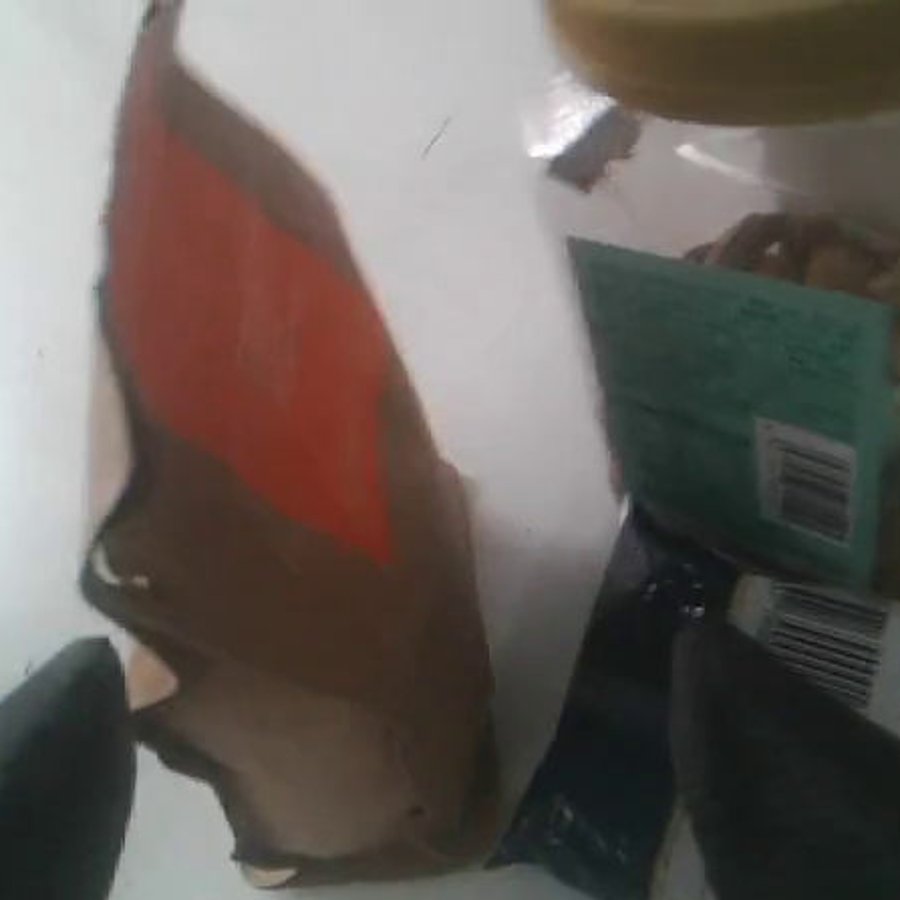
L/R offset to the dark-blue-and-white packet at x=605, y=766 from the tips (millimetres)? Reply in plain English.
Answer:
48 mm right.
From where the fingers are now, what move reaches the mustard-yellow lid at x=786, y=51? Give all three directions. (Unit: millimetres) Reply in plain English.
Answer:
The mustard-yellow lid at x=786, y=51 is 57 mm right, 76 mm up and 52 mm forward.
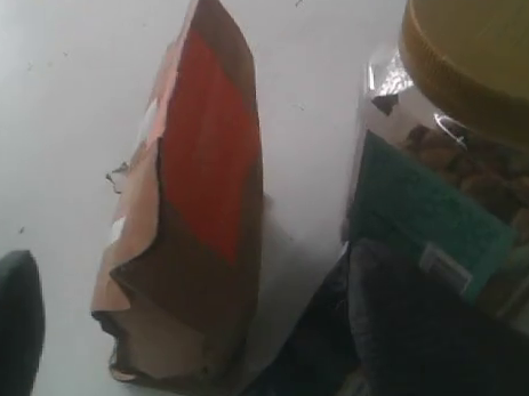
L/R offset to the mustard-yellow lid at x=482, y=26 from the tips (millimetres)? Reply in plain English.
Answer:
93 mm right.
